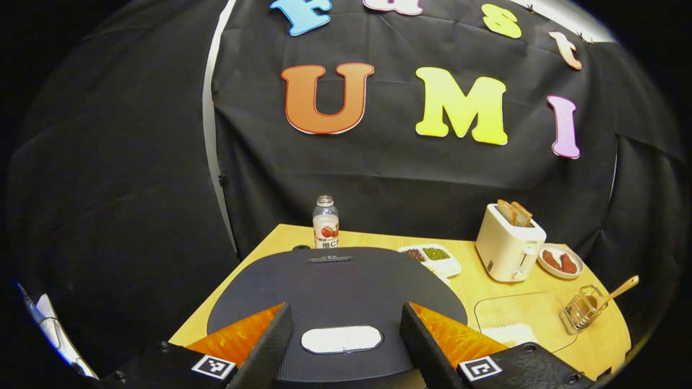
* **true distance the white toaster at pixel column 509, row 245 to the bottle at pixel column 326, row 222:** 17.4 in
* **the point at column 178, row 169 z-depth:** 24.3 in
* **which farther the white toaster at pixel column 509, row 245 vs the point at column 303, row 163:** the point at column 303, row 163
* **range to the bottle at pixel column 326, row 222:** 21.4 in
